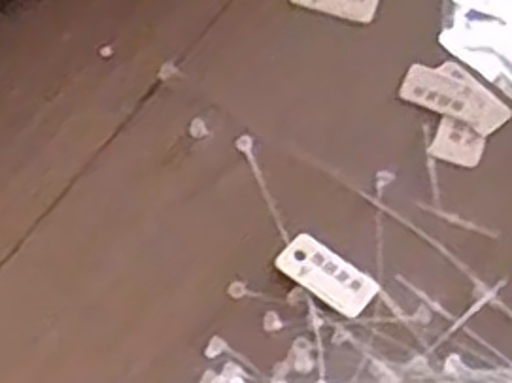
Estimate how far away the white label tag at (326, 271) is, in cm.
28.9
